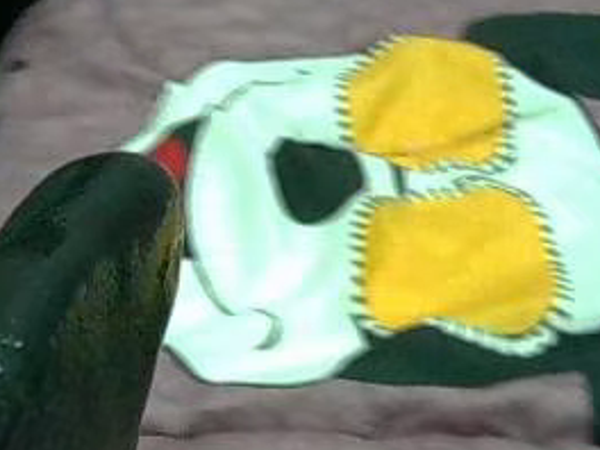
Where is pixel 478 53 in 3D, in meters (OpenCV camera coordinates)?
(0.070, -0.068, 0.356)

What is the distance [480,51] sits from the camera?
1.168 ft

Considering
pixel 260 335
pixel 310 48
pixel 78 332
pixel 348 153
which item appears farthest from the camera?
pixel 310 48

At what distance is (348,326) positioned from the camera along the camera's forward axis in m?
0.262

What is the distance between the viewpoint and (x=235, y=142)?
33.4 centimetres

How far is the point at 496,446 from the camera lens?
0.227 metres

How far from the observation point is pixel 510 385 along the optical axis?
0.795ft

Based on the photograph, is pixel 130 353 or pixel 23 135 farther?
pixel 23 135

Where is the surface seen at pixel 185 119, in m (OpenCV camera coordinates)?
(-0.041, -0.039, 0.345)

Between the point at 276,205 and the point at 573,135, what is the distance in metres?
0.114

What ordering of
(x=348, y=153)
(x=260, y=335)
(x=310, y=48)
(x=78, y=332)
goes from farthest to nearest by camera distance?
1. (x=310, y=48)
2. (x=348, y=153)
3. (x=260, y=335)
4. (x=78, y=332)

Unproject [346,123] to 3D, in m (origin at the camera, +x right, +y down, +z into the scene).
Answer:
(0.017, -0.037, 0.340)

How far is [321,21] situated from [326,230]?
14.0cm

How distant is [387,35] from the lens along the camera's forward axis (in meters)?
0.394

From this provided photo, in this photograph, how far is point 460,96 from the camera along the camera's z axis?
343 mm

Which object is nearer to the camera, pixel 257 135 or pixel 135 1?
pixel 257 135

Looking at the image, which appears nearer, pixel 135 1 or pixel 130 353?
pixel 130 353

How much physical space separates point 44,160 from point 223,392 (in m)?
0.135

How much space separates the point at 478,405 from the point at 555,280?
0.059m

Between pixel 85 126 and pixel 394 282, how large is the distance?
0.460 feet

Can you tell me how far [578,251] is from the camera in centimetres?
28.6

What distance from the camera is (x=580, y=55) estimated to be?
380mm

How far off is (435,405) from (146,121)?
16.6 centimetres
